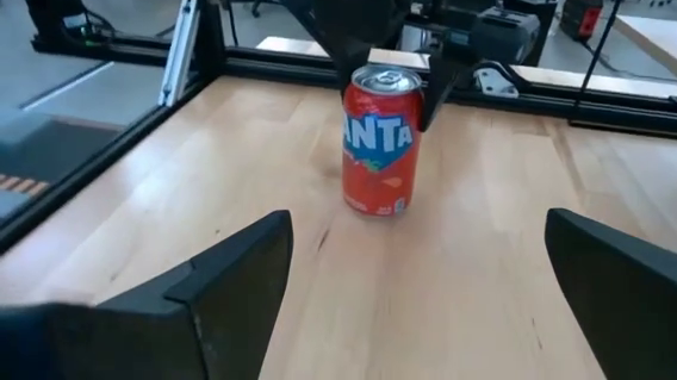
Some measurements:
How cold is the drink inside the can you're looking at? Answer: I can't tell how cold the drink is from a photo.
Forward gap along the gripper's pointing direction between gripper tips and the red Fanta can at (382, 141)? Answer: 7.5 inches
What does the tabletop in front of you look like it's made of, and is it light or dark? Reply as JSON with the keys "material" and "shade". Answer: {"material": "wood", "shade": "light"}
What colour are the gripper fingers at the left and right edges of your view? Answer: Black
